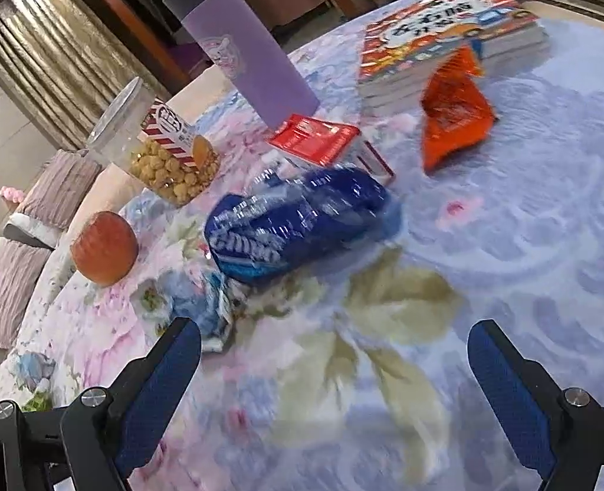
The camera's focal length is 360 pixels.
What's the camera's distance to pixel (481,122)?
Roughly 18.4 cm.
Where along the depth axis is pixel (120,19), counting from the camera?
About 210.6 cm.
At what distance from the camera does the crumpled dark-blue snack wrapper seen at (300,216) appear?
Approximately 17.6 cm.
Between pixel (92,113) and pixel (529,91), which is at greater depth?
Pixel (92,113), by depth.
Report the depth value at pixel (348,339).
Depth: 16.6 cm.
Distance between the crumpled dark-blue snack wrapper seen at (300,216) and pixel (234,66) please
21.7 cm or so.
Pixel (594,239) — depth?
The camera is 11.2 cm from pixel (594,239).
